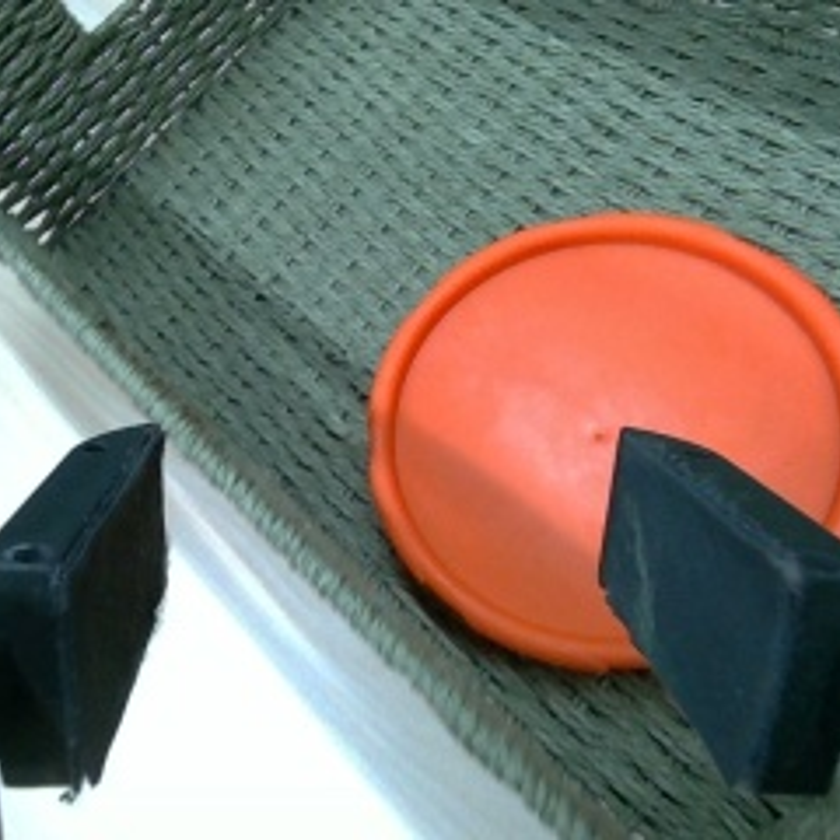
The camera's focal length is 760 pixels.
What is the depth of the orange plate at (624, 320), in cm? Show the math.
Actual span ~ 14.7 cm
Edge pixels: (399, 553), (828, 303)
Span in the image = sqrt((828 - 399)**2 + (553 - 303)**2) = 497 px
Distance from the camera = focal length * actual span / span in the image = 760 * 14.7 / 497 = 22.5 cm
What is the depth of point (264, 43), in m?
0.387
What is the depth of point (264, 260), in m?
0.336
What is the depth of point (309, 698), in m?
0.263
